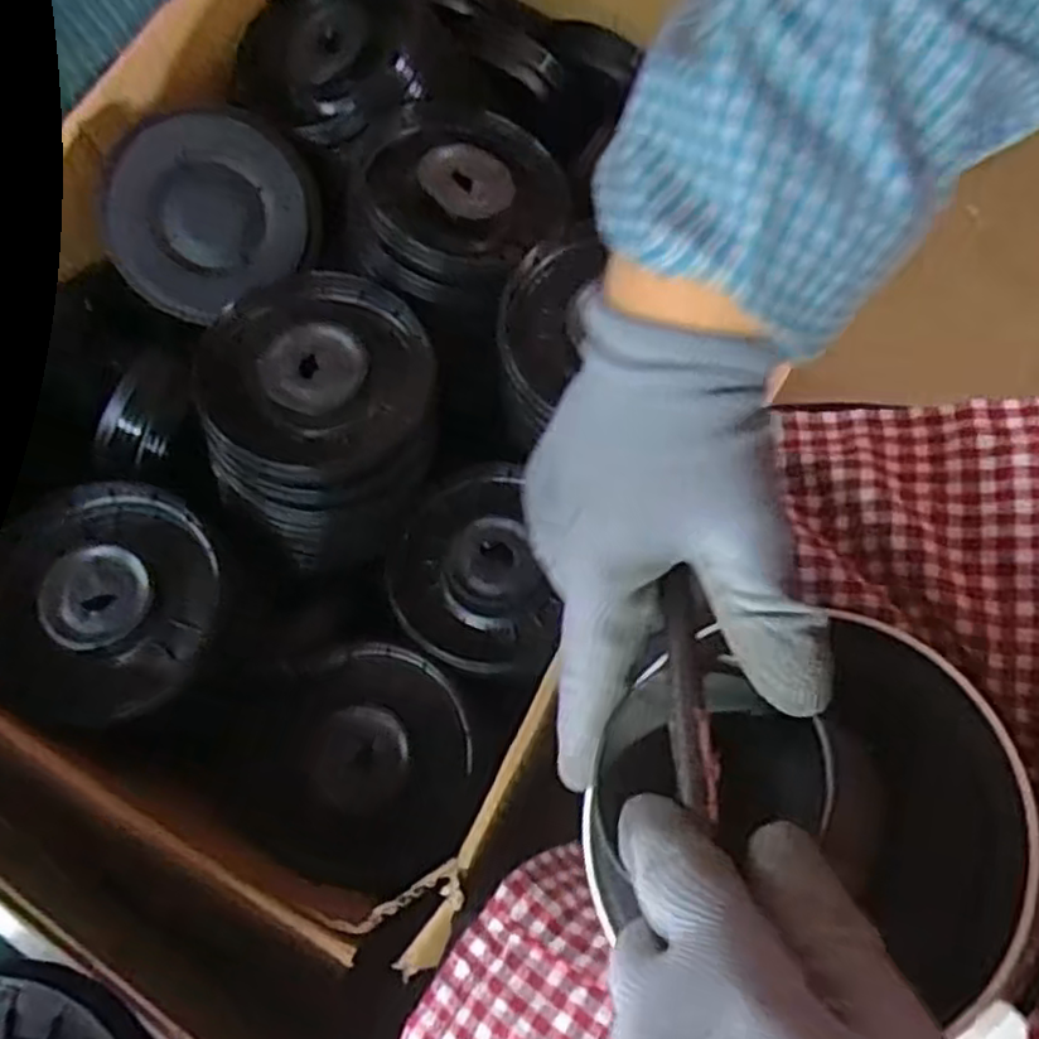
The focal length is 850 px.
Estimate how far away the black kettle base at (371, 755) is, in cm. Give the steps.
Opposite edges: (369, 642), (369, 895)
Physical size ≈ 15.6 cm
Size in the image = 895 - 642 = 253 px
Depth = focal length · physical size / size in the image = 850 · 15.6 / 253 = 52.4 cm
